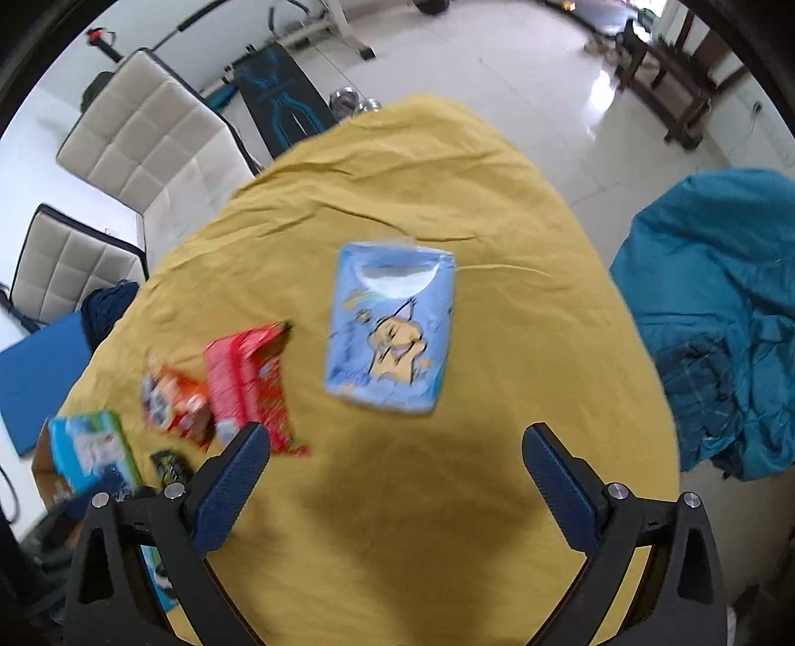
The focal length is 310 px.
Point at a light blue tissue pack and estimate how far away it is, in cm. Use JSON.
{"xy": [392, 327], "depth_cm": 17.9}
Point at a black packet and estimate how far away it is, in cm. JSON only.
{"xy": [171, 467], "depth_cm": 22.8}
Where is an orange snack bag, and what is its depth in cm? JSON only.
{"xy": [171, 403], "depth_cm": 18.9}
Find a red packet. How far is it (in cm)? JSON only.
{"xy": [248, 382], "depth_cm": 19.7}
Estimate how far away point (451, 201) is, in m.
0.20
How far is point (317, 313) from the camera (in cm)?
21.6
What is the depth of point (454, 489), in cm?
19.5
